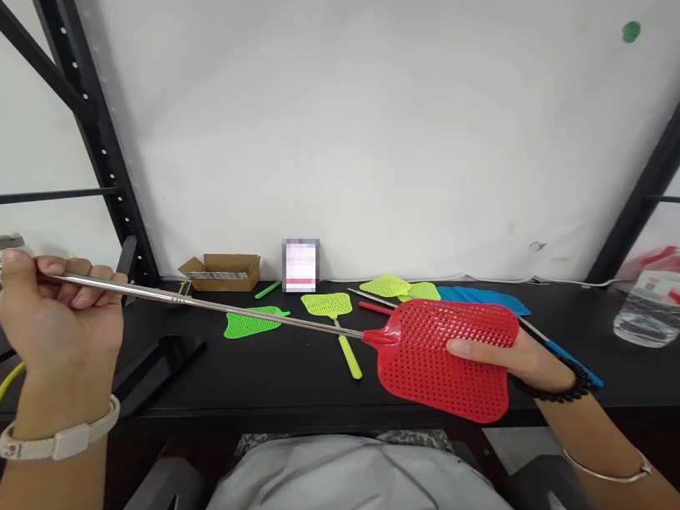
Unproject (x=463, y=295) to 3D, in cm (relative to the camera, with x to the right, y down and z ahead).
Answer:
(28.1, 12.2, 60.8)

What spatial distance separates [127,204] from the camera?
1.886 ft

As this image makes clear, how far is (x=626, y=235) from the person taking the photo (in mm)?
651

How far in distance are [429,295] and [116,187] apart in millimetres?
726

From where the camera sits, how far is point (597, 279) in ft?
2.345

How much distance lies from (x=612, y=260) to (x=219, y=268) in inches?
39.84

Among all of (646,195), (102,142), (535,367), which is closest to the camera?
(535,367)

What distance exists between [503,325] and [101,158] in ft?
2.440

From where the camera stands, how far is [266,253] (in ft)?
2.161

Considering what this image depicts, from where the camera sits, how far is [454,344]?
0.191 meters

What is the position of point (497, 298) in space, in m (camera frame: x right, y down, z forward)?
(0.354, 0.130, 0.601)

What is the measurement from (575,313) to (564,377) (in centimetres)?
61.0

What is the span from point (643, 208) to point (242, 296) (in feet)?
3.119

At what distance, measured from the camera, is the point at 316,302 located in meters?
0.560

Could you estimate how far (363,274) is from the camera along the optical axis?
0.694 metres

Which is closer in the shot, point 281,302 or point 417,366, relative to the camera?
point 417,366

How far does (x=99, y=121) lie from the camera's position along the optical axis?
471 mm

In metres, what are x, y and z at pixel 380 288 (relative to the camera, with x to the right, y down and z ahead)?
(0.094, 0.103, 0.627)

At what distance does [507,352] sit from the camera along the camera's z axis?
0.184 meters

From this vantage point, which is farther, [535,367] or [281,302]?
[281,302]

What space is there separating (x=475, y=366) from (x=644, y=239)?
0.803 metres

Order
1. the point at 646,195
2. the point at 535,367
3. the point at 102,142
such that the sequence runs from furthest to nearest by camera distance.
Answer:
the point at 646,195
the point at 102,142
the point at 535,367
